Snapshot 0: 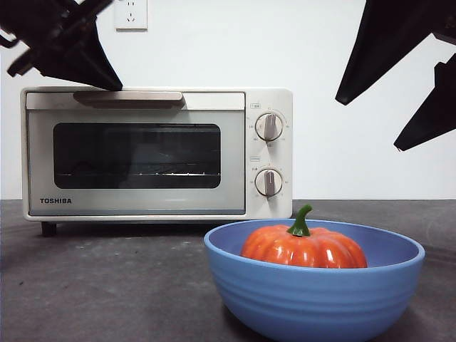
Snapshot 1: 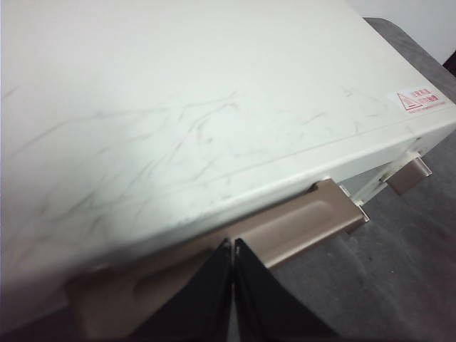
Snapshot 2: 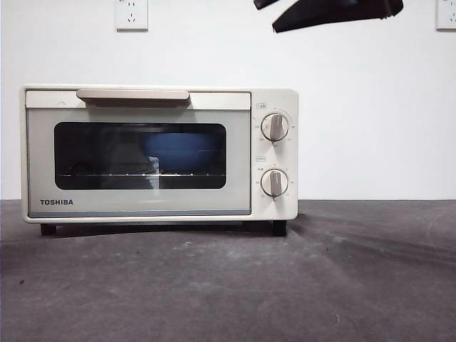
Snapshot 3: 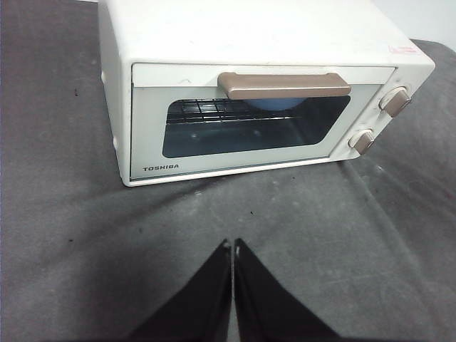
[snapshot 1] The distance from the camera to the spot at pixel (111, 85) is 5.9 inches.
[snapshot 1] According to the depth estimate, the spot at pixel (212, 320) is 3.3 inches from the camera.
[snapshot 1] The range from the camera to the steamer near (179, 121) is 5.9 inches.
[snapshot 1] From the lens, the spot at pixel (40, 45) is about 6.0 inches away.
